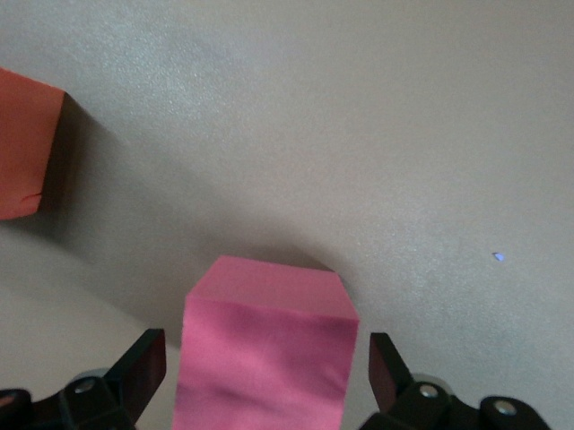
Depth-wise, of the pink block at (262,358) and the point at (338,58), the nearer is the pink block at (262,358).
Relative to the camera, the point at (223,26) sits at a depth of 16.2cm.
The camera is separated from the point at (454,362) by 18.5cm.
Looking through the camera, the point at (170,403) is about 18.5cm away.
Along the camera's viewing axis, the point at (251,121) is 16.8cm out.
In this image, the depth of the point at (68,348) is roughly 18.0cm.
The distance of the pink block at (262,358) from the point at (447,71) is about 15.4cm.
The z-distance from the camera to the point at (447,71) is 16.6cm.
